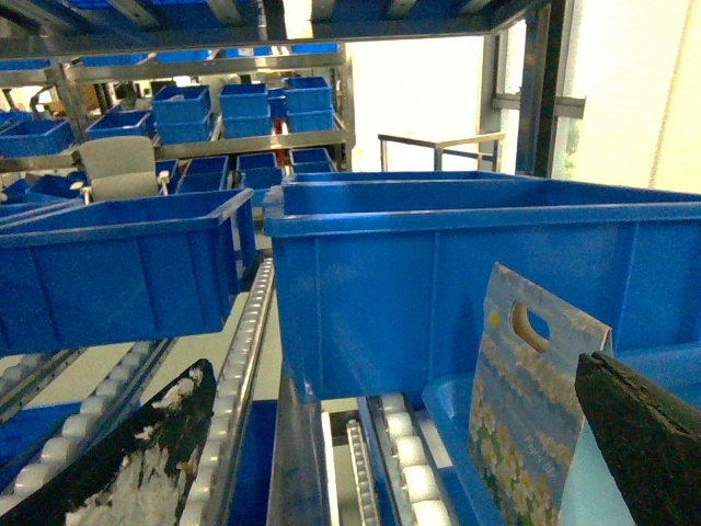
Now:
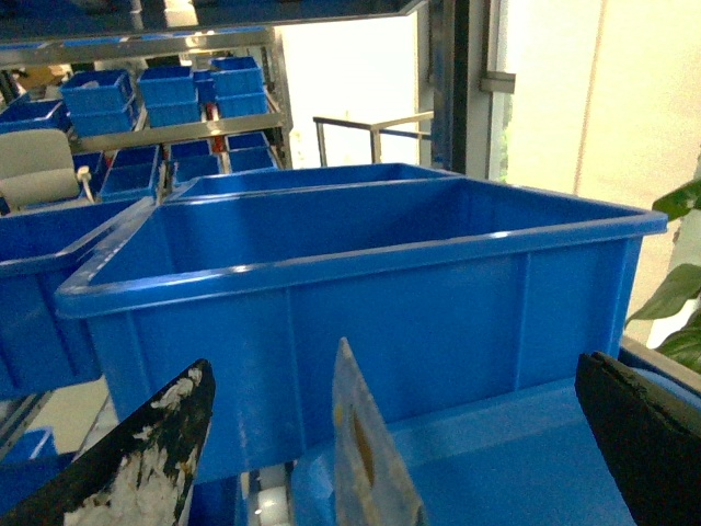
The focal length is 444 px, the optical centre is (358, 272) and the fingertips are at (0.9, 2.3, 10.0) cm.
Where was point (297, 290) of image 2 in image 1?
[442, 236]
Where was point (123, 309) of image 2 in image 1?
[314, 235]
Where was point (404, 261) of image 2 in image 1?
[533, 218]
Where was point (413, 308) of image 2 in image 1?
[533, 262]
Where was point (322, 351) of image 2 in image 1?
[454, 292]
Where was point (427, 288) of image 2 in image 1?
[547, 246]
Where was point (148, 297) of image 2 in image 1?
[334, 227]
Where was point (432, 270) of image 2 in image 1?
[552, 229]
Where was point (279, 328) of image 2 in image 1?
[424, 266]
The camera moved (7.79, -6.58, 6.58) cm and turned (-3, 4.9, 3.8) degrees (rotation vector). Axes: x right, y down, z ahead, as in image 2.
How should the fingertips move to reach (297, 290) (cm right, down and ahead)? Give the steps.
In image 1: (442, 236)
Lens distortion: small
Without the rotation = (442, 236) rotated by (3, -4.9, -3.8) degrees = (400, 209)
Parallax in x = 400 − 297 = 103 px
Pixels from centre = 400 − 358 = 42 px
Depth = (focal length × move right − pixels from centre × move ahead) / parallax = (444 × 7.79 − 42 × 6.58) / 103 = (3458.76 − 276.36) / 103 = 3182.4 / 103 = 30.9 cm
Right of the camera = (x − centre x) × depth / focal length = (297 − 358) × 30.9 / 444 = -4.2 cm
Down from the camera = (y − centre y) × depth / focal length = (290 − 272) × 30.9 / 444 = 1.3 cm
From the fingertips = (right, down, depth) − fingertips = (-4.2, 1.3, 30.9) − (0.9, 2.3, 10.0) = (-5.1, -1.0, 20.9) cm
Between the fingers? no
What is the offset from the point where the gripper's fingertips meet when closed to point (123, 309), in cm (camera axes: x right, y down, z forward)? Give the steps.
In image 1: (314, 235)
Lens distortion: small
Without the rotation = (314, 235) rotated by (3, -4.9, -3.8) degrees = (272, 215)
Parallax in x = 272 − 123 = 149 px
Pixels from centre = 272 − 358 = -86 px
Depth = (focal length × move right − pixels from centre × move ahead) / parallax = (444 × 7.79 − (-86) × 6.58) / 149 = (3458.76 − (-565.88)) / 149 = 4024.64 / 149 = 27.0 cm
Right of the camera = (x − centre x) × depth / focal length = (123 − 358) × 27.0 / 444 = -14.3 cm
Down from the camera = (y − centre y) × depth / focal length = (309 − 272) × 27.0 / 444 = 2.2 cm
From the fingertips = (right, down, depth) − fingertips = (-14.3, 2.2, 27.0) − (0.9, 2.3, 10.0) = (-15.2, -0.1, 17.0) cm
Between the fingers? no
